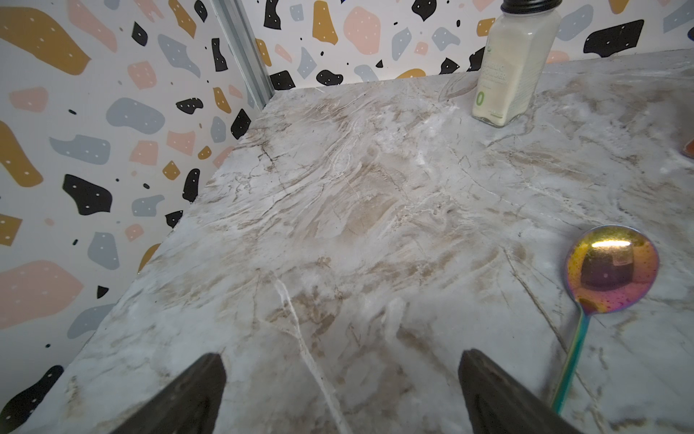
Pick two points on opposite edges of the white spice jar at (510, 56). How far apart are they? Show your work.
Physical size ≈ 5.6 cm
Opposite edges: (485, 46), (542, 68)
Size in the image = √((542 - 485)² + (68 - 46)²) = 61 px
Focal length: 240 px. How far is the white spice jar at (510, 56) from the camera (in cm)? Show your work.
Distance = focal length · physical size / size in the image = 240 · 5.6 / 61 = 22.0 cm
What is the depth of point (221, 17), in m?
0.374
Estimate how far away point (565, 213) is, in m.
0.190
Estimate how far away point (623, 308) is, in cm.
14.2
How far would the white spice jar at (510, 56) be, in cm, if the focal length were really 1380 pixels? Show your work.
Distance = focal length · physical size / size in the image = 1380 · 5.6 / 61 = 126.7 cm
